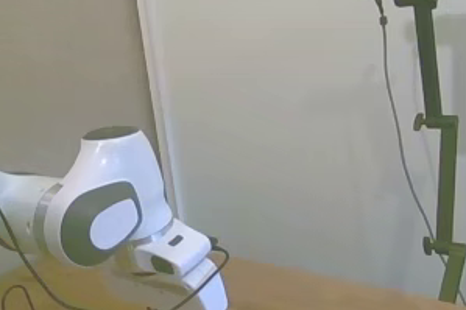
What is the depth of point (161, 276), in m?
0.751
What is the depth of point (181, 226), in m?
0.774
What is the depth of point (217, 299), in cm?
74.7
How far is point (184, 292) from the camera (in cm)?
75.9
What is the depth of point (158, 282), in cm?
78.6
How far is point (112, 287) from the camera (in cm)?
85.5
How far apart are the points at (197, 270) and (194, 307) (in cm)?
5.3
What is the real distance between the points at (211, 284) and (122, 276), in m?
0.150
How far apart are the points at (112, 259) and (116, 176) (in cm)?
17.4
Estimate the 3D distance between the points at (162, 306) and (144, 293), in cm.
3.2
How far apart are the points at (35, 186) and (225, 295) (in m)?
0.265
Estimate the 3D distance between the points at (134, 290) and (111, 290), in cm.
5.3
